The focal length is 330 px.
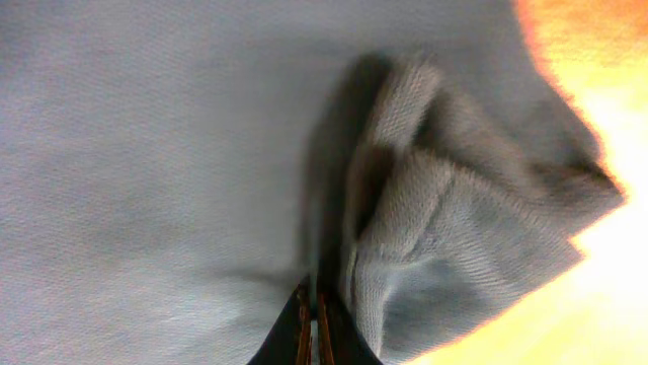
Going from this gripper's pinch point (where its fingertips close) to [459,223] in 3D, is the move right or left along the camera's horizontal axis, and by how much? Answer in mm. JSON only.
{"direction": "right", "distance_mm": 44}

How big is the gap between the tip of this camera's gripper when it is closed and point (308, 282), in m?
0.011

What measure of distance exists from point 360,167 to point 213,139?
0.043 metres

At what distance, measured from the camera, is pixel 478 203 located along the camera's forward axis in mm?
102

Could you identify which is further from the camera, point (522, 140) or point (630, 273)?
point (630, 273)

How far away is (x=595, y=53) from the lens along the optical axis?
99 mm

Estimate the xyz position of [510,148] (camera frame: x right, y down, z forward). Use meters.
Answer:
(0.060, -0.010, 0.103)

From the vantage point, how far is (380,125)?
96 mm

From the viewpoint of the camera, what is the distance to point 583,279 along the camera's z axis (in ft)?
0.423

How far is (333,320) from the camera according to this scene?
7.0cm

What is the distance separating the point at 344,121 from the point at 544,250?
0.248ft

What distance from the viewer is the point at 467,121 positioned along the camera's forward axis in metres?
0.102

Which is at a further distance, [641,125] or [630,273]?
[630,273]

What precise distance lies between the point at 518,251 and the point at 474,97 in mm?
51

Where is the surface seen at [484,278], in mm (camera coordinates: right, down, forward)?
(53, 31, 106)

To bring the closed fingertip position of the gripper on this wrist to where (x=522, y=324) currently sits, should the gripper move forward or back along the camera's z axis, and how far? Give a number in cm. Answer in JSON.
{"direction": "forward", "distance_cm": 3.6}

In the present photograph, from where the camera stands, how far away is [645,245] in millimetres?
130

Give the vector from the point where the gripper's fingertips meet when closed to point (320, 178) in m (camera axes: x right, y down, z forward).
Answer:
(0.000, -0.036, 0.005)

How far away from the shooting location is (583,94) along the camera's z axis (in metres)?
0.102

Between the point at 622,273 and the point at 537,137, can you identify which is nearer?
the point at 537,137

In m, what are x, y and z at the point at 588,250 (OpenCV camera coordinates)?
(0.102, 0.027, 0.124)

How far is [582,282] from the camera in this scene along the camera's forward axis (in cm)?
12.9

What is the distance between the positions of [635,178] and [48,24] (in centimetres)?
18.1

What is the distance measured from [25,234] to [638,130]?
0.625 ft

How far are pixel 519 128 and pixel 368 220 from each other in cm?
5.6
